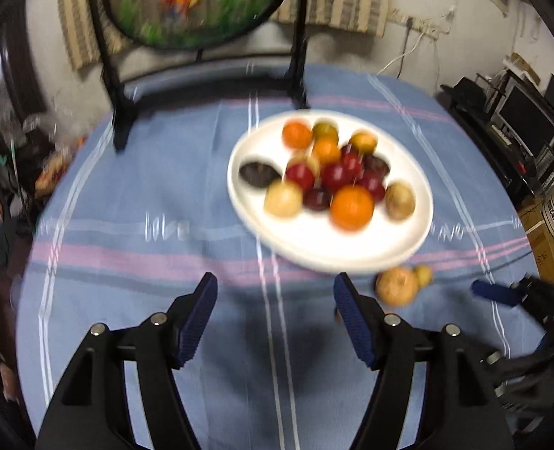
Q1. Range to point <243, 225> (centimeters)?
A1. 23.6

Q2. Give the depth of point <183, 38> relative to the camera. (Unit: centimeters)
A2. 23.6

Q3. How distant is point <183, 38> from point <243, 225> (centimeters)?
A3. 31.7

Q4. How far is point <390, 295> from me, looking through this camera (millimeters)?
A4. 184

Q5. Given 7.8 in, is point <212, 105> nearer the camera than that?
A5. No.

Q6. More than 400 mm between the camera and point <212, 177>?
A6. No.

